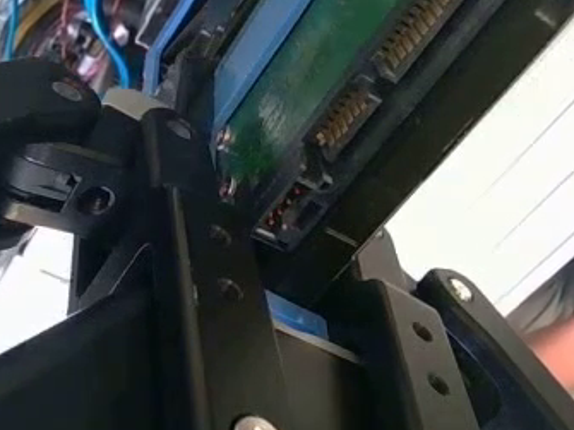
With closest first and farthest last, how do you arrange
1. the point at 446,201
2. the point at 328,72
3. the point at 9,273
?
1. the point at 328,72
2. the point at 9,273
3. the point at 446,201

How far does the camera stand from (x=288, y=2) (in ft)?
0.419

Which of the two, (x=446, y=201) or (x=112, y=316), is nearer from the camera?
(x=112, y=316)

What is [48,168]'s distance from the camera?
0.101 m

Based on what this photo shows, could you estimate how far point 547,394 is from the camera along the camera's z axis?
10.8cm

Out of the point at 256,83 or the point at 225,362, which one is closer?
the point at 225,362

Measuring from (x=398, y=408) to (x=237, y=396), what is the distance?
0.026 m

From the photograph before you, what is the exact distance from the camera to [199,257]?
3.42 inches

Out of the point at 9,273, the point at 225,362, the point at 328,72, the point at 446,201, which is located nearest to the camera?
the point at 225,362

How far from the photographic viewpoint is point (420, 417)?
0.086 meters

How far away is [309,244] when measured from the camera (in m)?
0.114

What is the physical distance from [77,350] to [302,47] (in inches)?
2.76

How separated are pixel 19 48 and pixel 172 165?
0.230m

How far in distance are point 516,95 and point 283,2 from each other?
0.326 m

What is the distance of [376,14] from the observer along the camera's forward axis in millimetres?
103

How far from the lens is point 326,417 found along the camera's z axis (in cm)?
8.9

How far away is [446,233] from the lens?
485 millimetres

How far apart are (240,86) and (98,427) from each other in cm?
8.1

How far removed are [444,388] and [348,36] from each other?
5.4cm

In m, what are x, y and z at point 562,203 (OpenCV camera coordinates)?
(0.185, -0.009, 0.479)

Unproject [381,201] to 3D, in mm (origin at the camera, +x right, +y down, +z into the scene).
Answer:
(15, -2, 109)

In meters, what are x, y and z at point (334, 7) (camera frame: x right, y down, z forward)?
(0.008, -0.036, 0.115)

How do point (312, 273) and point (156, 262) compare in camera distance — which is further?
point (312, 273)
